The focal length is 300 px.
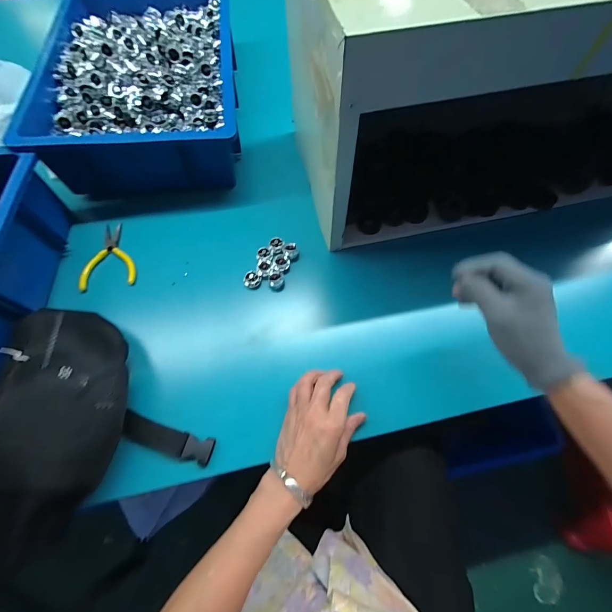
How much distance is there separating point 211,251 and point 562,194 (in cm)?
59.2

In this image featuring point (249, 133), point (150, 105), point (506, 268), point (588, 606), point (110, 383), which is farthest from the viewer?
point (588, 606)

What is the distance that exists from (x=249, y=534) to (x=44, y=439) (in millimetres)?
219

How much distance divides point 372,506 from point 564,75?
0.542m

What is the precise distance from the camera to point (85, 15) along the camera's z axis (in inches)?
23.21

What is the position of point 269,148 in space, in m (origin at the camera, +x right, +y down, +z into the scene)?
(-0.070, -0.303, 0.574)

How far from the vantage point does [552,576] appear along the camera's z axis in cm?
85.8

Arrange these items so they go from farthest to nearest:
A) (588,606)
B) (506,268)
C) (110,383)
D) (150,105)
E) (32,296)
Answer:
(588,606)
(150,105)
(32,296)
(110,383)
(506,268)

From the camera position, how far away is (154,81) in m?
0.490

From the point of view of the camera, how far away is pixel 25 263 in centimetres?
39.5

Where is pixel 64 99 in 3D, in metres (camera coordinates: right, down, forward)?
(-0.387, -0.332, 0.483)

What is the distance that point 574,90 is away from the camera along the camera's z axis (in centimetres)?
42.9

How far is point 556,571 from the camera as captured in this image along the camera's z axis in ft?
2.811

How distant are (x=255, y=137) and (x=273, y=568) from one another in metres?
0.707

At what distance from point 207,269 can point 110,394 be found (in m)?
0.228

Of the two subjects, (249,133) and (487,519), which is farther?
(487,519)

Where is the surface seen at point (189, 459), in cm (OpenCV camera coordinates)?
(-13.4, 17.7, 34.2)

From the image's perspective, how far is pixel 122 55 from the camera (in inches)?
19.09

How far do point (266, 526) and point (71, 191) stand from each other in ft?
1.897

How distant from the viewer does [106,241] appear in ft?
1.570

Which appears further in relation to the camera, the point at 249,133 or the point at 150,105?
the point at 249,133

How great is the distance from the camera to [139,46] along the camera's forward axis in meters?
0.487

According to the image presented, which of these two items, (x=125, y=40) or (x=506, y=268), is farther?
(x=125, y=40)
